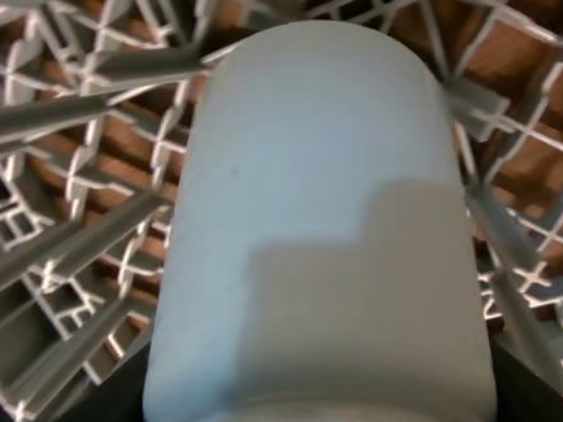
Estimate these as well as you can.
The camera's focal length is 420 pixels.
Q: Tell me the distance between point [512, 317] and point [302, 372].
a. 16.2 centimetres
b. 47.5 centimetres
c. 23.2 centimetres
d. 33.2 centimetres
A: a
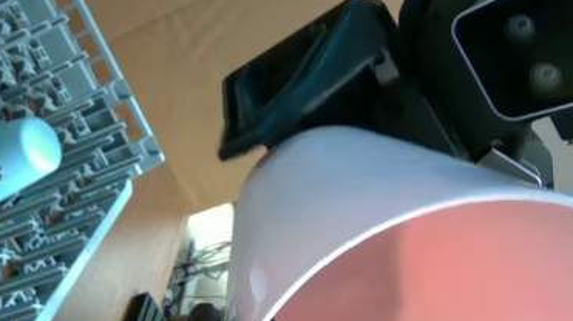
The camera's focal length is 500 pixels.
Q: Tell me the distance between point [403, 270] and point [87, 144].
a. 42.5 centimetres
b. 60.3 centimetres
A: b
